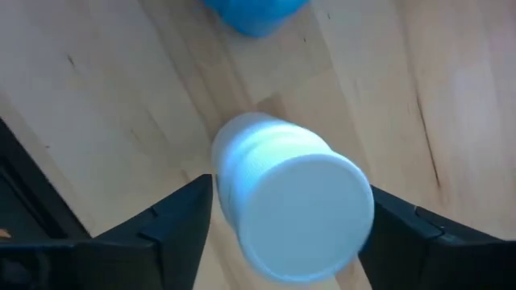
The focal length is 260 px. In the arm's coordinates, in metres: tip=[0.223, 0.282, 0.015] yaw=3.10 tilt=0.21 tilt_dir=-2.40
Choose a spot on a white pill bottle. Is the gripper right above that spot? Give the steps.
White pill bottle: pixel (278, 177)
Where the gripper would land: (282, 189)
Error right in the picture ~ -0.011 m
Error up in the picture ~ 0.020 m
Picture right, in the arm's axes = (cos(yaw), sin(yaw)) = (cos(3.10), sin(3.10)) = (-0.999, 0.042)
Picture up, in the arm's axes = (-sin(yaw), cos(yaw)) = (-0.042, -0.999)
Move = error right * picture right + error up * picture up = -0.011 * (-0.999, 0.042) + 0.020 * (-0.042, -0.999) = (0.010, -0.020) m
Target = tip + move = (0.223, 0.282) + (0.010, -0.020) = (0.233, 0.262) m
Distance to move = sqrt(0.010**2 + (-0.020)**2) = 0.022 m
Lined up (within 0.02 m)? 0.022 >= 0.02, so no
